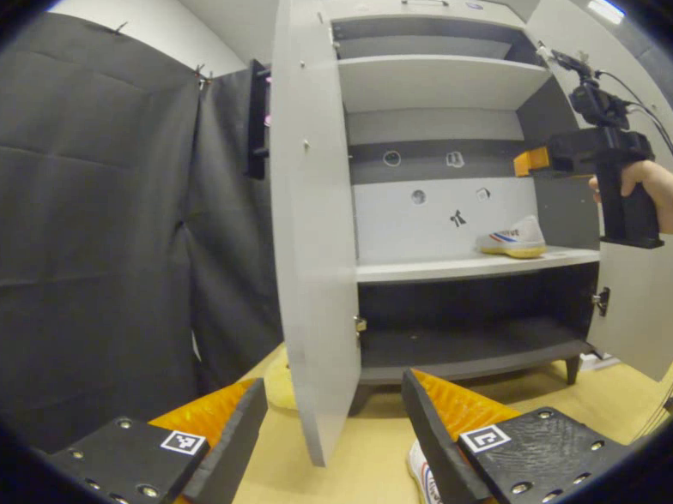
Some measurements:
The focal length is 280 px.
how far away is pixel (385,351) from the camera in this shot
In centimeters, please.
around 52 centimeters
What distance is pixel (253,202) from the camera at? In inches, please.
around 29 inches
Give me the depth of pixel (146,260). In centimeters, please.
around 74 centimeters
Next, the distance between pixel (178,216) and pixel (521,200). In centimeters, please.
around 101 centimeters
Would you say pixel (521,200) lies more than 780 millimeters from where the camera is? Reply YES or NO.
NO
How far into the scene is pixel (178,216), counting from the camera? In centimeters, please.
around 77 centimeters
